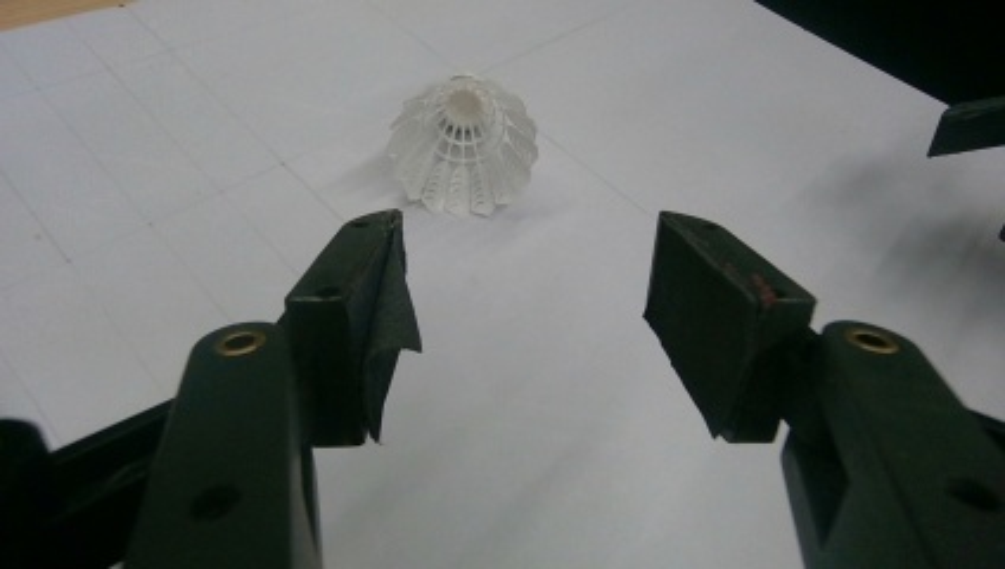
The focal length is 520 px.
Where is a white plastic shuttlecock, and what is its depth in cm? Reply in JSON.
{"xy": [482, 157], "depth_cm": 24.1}
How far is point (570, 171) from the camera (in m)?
0.27
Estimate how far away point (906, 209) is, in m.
0.30
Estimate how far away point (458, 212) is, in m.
0.24
